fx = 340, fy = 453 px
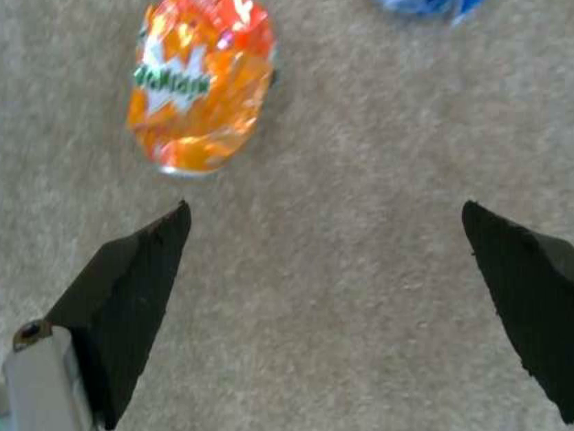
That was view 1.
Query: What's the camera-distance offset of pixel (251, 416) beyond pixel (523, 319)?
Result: Something like 0.195 m.
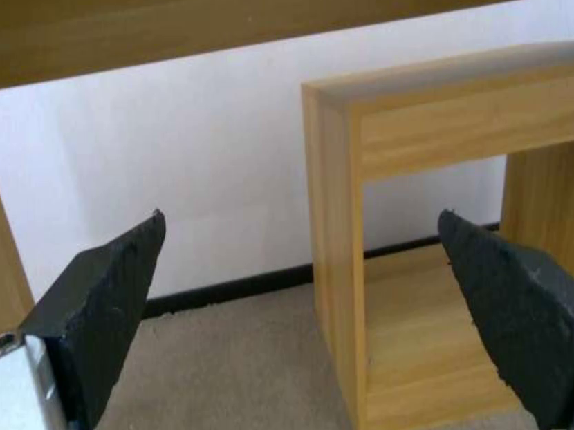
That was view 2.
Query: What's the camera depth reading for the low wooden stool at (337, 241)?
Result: I'd say 0.579 m.
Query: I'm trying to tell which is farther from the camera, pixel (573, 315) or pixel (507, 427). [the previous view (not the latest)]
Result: My answer is pixel (507, 427).
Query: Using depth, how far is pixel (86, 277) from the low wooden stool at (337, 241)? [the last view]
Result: Looks like 0.515 m.
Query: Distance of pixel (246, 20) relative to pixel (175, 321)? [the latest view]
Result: Looks like 0.668 m.
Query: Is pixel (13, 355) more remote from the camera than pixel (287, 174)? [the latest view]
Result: no
